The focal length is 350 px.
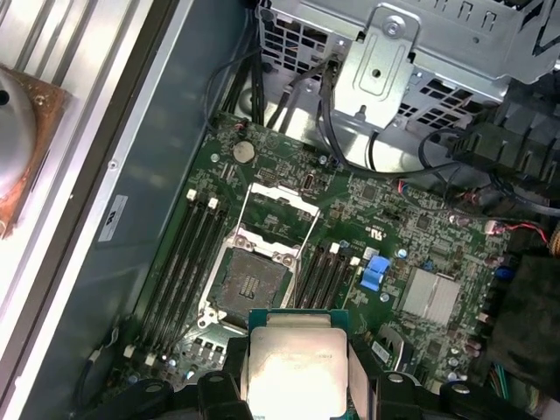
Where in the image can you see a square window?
(282, 197)

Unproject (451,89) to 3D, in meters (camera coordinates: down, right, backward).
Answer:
(-0.095, 0.132, -0.263)

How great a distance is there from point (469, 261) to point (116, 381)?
345 millimetres

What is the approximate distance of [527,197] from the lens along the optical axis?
0.938 ft

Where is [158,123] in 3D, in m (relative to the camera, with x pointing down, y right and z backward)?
(-0.052, -0.070, -0.202)

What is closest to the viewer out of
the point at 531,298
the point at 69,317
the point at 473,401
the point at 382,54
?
the point at 473,401

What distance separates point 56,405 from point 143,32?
244 mm

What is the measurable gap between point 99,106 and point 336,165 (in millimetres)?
241

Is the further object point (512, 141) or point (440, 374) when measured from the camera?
point (440, 374)

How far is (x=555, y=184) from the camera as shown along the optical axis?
0.26m

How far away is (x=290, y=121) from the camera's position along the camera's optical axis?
13.51 inches

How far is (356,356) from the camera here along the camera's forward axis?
0.13 metres

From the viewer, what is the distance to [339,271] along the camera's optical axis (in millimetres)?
316

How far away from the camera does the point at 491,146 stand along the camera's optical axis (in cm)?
25.4

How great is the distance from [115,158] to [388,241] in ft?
0.81

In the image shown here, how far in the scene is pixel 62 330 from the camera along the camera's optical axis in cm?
19.7

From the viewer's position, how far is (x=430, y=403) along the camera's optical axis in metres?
0.10

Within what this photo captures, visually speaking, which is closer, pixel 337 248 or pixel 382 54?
pixel 382 54
